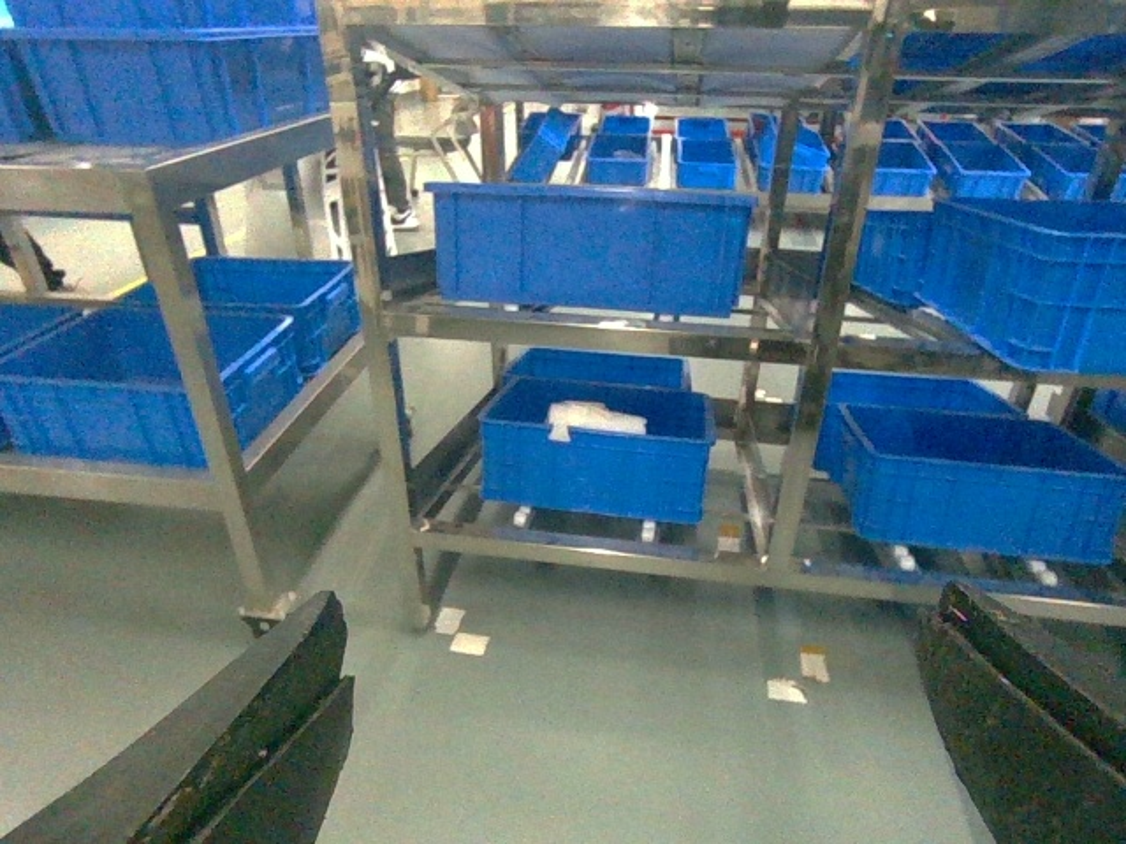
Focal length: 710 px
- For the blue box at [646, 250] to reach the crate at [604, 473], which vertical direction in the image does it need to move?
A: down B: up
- A
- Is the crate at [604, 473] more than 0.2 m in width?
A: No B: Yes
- B
